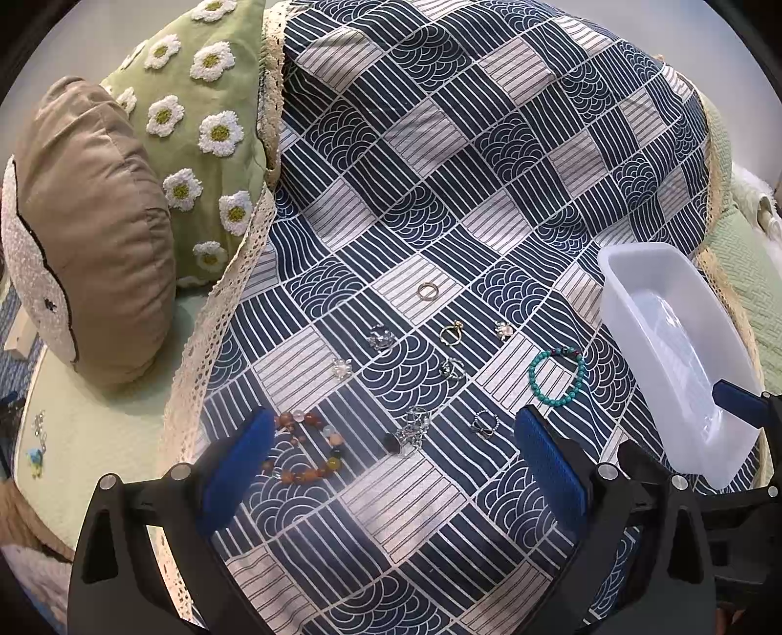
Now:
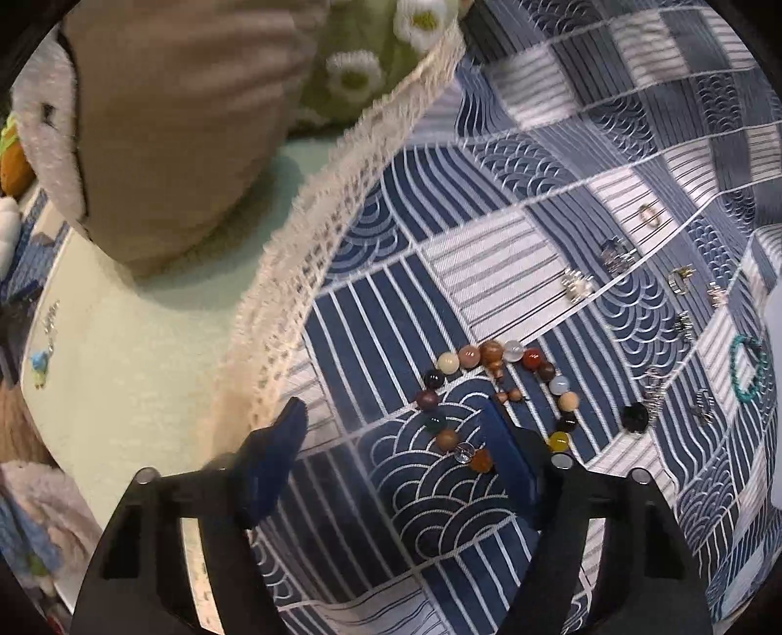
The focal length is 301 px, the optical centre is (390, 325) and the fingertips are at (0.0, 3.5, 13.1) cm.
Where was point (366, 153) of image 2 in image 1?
[216, 316]
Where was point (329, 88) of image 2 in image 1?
[198, 264]
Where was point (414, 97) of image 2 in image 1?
[240, 268]
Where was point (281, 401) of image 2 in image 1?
[193, 458]
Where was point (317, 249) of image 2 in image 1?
[200, 375]
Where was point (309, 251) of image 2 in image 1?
[196, 377]
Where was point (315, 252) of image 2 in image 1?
[199, 377]
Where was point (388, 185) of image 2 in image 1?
[235, 328]
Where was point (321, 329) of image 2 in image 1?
[208, 418]
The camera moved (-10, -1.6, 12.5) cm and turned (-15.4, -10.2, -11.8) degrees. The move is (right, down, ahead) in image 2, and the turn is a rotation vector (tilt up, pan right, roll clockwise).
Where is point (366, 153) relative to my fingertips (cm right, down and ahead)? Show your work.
Same point in image 1: (216, 316)
Lens distortion: too large to triangulate
Depth by eye ≈ 15.3 cm
Right of the camera ≈ -1.4 cm
Down from the camera ≈ -9.9 cm
Offset = (right, down, depth) − fingertips = (-1.4, -9.9, 15.3) − (0.0, 3.5, 13.1) = (-1.4, -13.4, 2.2) cm
Is that point where the fingertips would close? no
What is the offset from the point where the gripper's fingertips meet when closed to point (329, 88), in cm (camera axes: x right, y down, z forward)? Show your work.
Same point in image 1: (198, 264)
Lens distortion: too large to triangulate
Depth by eye ≈ 16.8 cm
Right of the camera ≈ -4.5 cm
Down from the camera ≈ -17.4 cm
Offset = (right, down, depth) − fingertips = (-4.5, -17.4, 16.8) − (0.0, 3.5, 13.1) = (-4.5, -20.9, 3.7) cm
Is that point where the fingertips would close? no
